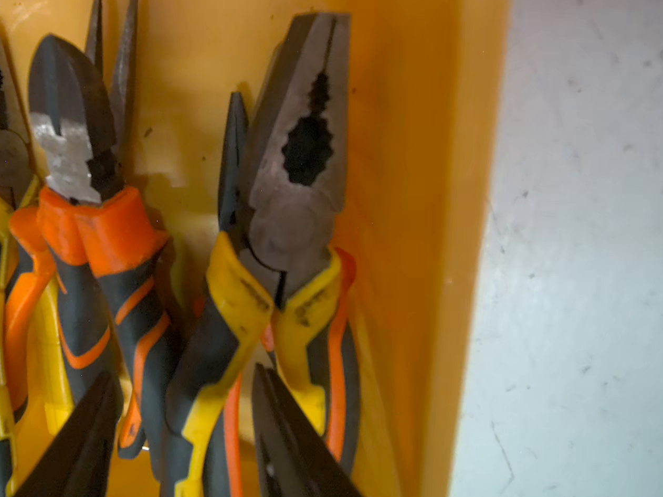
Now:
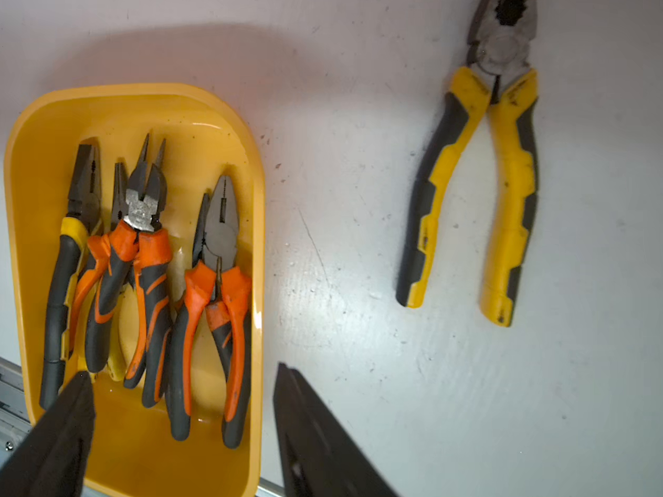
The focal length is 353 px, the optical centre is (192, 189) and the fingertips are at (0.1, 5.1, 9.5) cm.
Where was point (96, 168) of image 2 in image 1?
[5, 79]
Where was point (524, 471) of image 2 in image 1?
out of view
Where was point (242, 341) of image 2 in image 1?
[343, 371]
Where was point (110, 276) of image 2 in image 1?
[66, 286]
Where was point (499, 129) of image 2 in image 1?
out of view
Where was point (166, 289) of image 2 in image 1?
[158, 306]
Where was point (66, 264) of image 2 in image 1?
out of view
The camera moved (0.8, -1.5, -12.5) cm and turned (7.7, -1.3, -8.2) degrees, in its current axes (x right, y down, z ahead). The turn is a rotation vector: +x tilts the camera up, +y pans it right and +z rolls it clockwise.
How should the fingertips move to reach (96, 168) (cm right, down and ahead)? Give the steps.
Same point in image 1: (5, 79)
Lens distortion: small
With the camera's turn undone = (5, 79) rotated by (-7.7, 1.3, 8.2) degrees = (35, 107)
Shift in x = 35 - 96 = -61 px
Pixels from centre = 35 - 192 = -157 px
Depth = (focal length * move right - pixels from centre * move ahead) / shift = (353 * 0.8 - (-157) * (-12.5)) / (-61) = (282.4 - 1962.5) / (-61) = -1680.1 / (-61) = 27.5 cm
Right of the camera = (x - centre x) * depth / focal length = (96 - 192) * 27.5 / 353 = -7.5 cm
Down from the camera = (y - centre y) * depth / focal length = (168 - 189) * 27.5 / 353 = -1.6 cm
From the fingertips = (right, down, depth) - fingertips = (-7.5, -1.6, 27.5) - (0.1, 5.1, 9.5) = (-7.6, -6.7, 18.0) cm
Between the fingers? no
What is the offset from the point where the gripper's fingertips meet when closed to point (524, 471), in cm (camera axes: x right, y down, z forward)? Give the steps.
Same point in image 1: out of view, so can't triangulate
Depth by eye: about 21.0 cm
Right of the camera: about 19.8 cm
Down from the camera: about 15.7 cm
From the fingertips = (right, down, depth) - fingertips = (19.8, 15.7, 21.0) - (0.1, 5.1, 9.5) = (19.7, 10.6, 11.5) cm
Between the fingers? no
